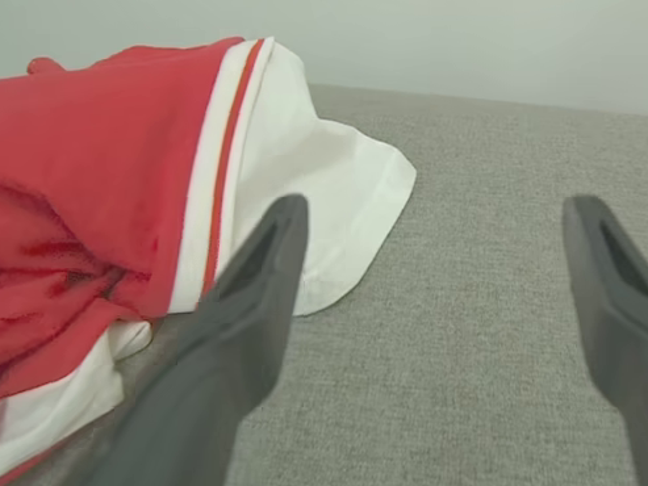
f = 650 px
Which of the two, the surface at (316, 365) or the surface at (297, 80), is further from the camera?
the surface at (297, 80)
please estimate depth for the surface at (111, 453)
0.070 meters
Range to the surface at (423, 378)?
0.229 meters
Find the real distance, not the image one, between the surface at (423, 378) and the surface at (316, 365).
0.038 meters
